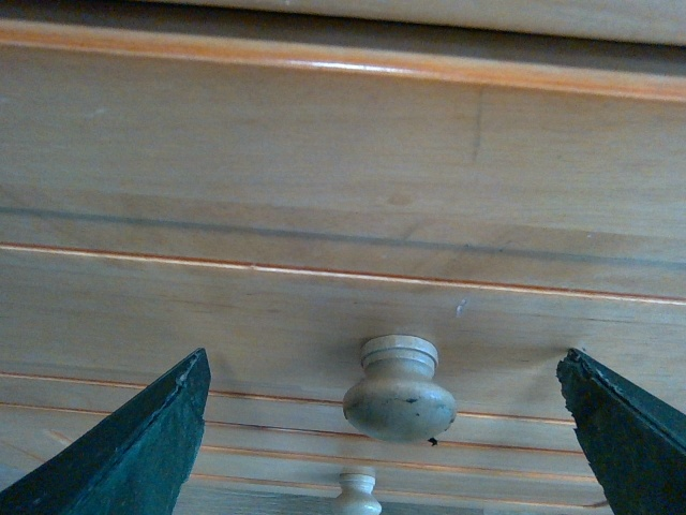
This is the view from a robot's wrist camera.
Tool tip up/down in camera frame to the drawer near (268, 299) = Up.
the drawer lateral side vs the fingertips = Left.
distance, fingertips to the round knob = 1.4 cm.
